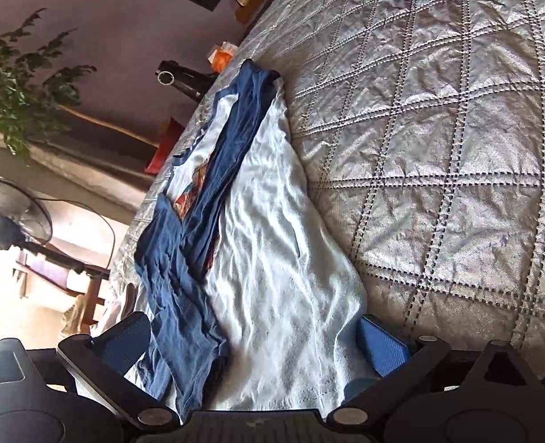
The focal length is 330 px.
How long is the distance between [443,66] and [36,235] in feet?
5.083

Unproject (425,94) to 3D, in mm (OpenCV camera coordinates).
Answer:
(89, -75, 168)

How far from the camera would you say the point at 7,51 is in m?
0.856

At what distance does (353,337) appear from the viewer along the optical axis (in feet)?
0.455

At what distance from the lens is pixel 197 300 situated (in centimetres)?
30.2

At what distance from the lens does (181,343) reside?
289 mm

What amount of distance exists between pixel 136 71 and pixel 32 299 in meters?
1.868

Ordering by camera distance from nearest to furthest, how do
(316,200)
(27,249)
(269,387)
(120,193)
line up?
(269,387) < (316,200) < (27,249) < (120,193)

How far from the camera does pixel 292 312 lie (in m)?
0.191

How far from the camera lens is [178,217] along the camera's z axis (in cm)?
47.3

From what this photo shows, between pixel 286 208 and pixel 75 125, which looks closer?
pixel 286 208

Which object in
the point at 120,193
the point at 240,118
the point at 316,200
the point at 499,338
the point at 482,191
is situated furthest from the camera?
the point at 120,193

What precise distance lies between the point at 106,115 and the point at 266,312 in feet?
4.861

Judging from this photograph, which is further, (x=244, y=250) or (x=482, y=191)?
(x=244, y=250)

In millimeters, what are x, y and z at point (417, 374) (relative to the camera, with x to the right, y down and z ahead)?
(36, 37, 70)

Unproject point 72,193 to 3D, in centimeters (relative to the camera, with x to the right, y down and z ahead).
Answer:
(-87.9, -13.6, 126.8)

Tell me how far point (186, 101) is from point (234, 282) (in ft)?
4.374

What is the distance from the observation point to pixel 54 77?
970 mm

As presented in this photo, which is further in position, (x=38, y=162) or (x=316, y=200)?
(x=38, y=162)

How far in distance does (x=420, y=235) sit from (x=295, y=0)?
46.1cm

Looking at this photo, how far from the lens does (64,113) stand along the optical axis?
1126 mm

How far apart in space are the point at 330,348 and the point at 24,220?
146.5cm

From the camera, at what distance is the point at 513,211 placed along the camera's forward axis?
0.107m
